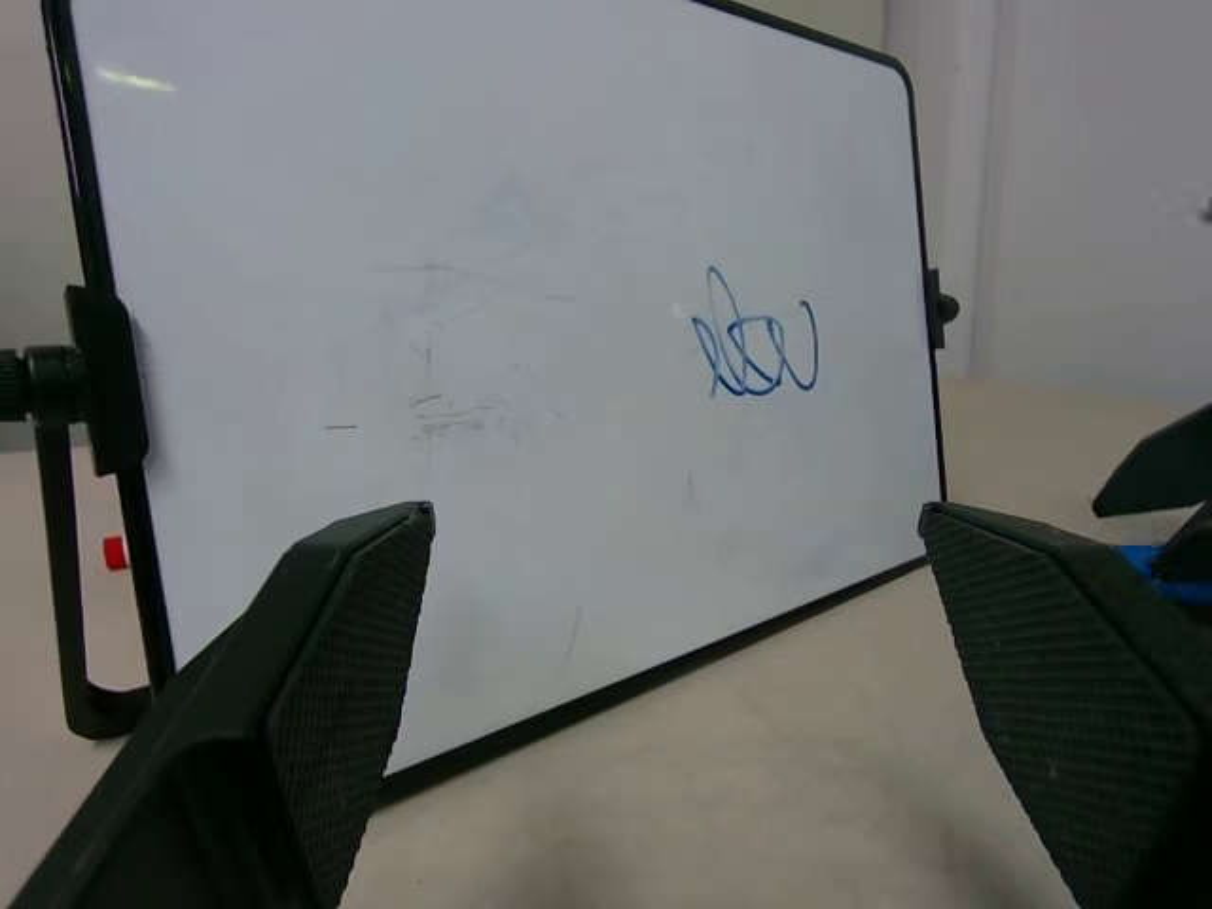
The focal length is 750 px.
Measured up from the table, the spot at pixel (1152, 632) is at 91 millimetres.
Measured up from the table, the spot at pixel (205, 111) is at 154 millimetres.
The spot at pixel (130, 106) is 154 millimetres above the table.
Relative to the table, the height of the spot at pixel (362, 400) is 93 millimetres.
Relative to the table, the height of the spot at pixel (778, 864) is 0 millimetres.
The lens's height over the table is 124 millimetres.
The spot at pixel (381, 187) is 140 millimetres above the table.
